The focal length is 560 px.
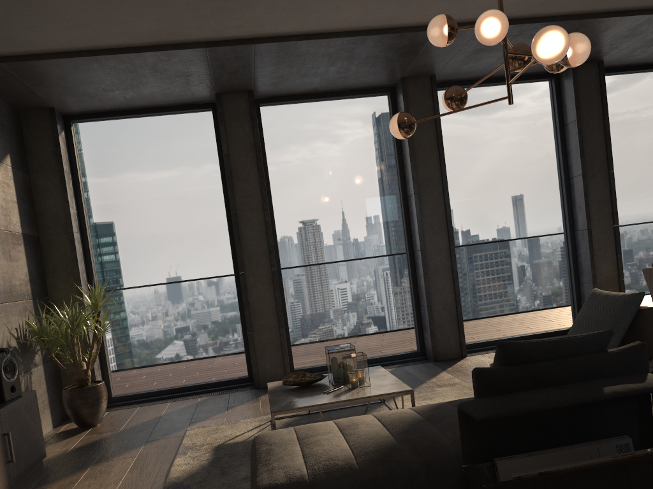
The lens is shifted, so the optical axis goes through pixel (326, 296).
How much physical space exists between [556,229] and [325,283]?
9.00 ft

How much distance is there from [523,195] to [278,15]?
3.55 m

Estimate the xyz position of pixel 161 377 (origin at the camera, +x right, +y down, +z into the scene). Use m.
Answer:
(-1.75, 0.87, 5.95)

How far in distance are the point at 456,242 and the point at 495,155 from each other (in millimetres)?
1075

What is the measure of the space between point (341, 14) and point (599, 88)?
11.4ft

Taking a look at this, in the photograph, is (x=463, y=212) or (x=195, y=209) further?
(x=463, y=212)

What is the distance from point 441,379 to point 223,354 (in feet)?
7.63

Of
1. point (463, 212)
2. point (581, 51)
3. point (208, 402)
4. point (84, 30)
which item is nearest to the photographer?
point (581, 51)

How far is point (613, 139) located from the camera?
6515 millimetres

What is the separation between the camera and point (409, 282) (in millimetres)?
6266

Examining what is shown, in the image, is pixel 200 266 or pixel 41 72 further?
pixel 200 266

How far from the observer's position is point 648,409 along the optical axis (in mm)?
2391

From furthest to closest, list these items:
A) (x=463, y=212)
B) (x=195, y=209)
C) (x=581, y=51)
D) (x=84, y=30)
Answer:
1. (x=463, y=212)
2. (x=195, y=209)
3. (x=84, y=30)
4. (x=581, y=51)

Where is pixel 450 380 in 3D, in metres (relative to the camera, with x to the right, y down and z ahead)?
(1.13, 0.77, 5.11)

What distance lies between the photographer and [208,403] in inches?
212

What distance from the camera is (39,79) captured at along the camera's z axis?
4668mm

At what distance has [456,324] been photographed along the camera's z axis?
608 centimetres

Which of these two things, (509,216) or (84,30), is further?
(509,216)

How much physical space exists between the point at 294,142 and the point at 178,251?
1693mm

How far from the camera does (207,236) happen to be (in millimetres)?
5949

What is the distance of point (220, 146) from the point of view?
5.89m

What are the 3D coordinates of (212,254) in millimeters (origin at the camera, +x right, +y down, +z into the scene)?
(-1206, -442, 5965)

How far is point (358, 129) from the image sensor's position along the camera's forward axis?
612 cm
